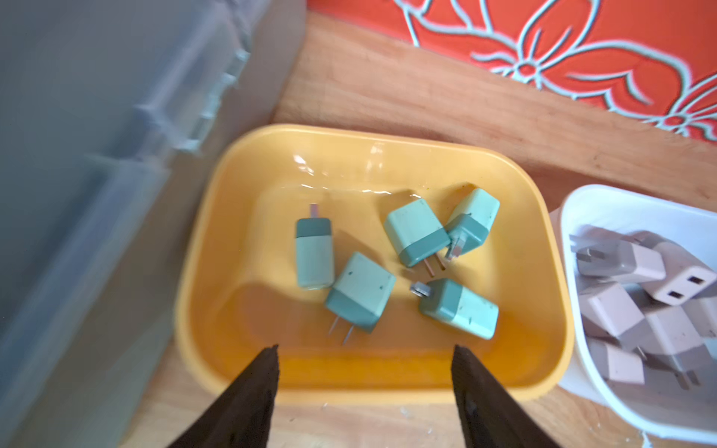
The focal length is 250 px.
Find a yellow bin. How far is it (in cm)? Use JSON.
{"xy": [245, 308], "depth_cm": 19.4}
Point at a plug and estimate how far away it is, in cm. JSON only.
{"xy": [452, 304], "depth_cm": 18.2}
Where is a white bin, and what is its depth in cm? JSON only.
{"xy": [616, 212], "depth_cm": 23.4}
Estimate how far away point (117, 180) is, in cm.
9.9
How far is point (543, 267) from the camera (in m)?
0.189
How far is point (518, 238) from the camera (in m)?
0.214
